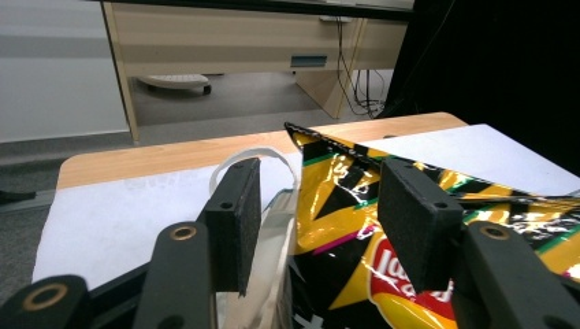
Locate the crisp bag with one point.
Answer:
(335, 178)

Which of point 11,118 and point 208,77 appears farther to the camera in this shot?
point 208,77

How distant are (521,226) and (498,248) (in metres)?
0.109

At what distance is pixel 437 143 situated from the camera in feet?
1.842

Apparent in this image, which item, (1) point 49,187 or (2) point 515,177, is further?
(1) point 49,187

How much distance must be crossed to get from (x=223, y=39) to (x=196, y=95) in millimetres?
632

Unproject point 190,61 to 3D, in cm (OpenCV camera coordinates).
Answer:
(-44.8, -46.6, 133.2)

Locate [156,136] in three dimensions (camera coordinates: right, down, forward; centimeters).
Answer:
(-67.2, -14.2, 148.7)

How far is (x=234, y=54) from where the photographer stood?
139.5 cm

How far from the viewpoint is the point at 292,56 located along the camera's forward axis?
1526 millimetres

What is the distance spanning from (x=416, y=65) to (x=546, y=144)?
2.058 feet

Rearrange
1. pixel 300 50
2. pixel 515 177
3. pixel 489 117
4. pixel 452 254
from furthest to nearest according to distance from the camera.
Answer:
pixel 300 50 → pixel 489 117 → pixel 515 177 → pixel 452 254

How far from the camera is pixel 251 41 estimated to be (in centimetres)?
139.0

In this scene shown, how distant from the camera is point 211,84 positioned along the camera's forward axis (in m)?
2.040

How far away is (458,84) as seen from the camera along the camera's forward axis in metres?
1.455

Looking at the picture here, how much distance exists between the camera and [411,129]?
0.628 meters

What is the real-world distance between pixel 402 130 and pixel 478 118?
100.5 centimetres

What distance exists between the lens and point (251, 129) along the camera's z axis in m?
1.657
